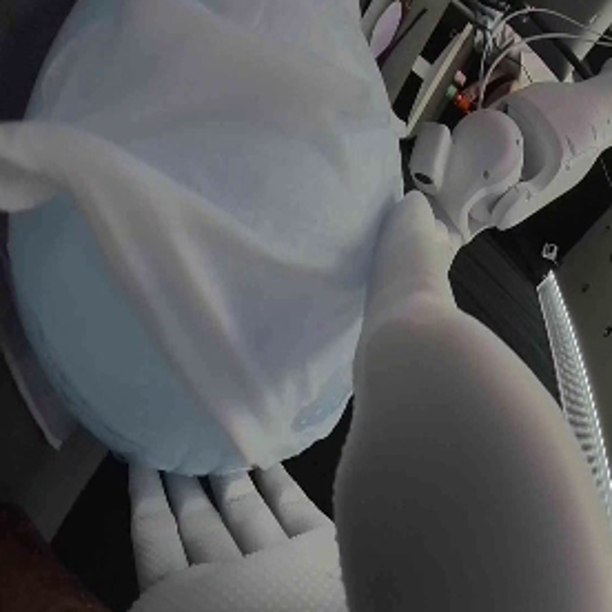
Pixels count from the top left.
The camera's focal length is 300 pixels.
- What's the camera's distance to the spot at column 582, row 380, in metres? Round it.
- I'd say 1.36 metres.
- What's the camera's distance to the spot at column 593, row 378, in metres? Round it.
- I'd say 1.28 metres.
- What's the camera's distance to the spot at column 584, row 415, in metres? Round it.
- I'd say 1.22 metres.
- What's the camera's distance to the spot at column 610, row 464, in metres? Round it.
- I'd say 0.90 metres.
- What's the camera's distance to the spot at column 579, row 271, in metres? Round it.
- I'd say 1.87 metres.
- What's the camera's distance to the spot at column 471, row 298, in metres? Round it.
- I'd say 1.56 metres.
